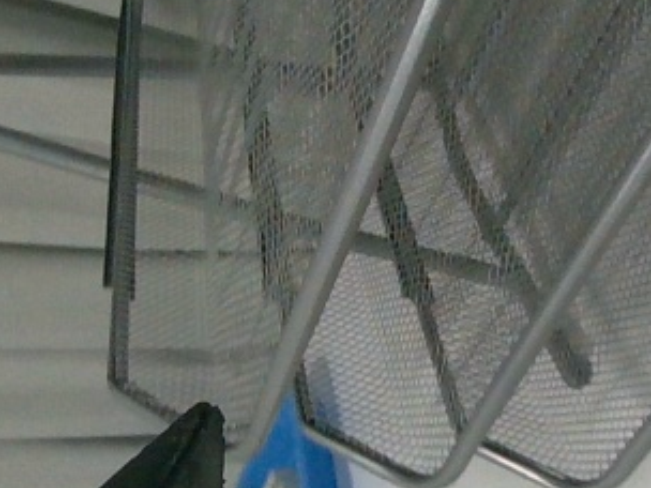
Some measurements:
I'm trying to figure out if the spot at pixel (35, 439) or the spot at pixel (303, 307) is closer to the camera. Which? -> the spot at pixel (303, 307)
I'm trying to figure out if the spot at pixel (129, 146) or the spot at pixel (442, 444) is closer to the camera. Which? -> the spot at pixel (442, 444)
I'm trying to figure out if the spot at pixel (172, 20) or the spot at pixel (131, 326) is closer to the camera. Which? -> the spot at pixel (131, 326)
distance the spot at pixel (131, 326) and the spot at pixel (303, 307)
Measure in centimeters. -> 10.6 cm
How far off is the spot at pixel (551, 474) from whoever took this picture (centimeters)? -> 27.3 cm
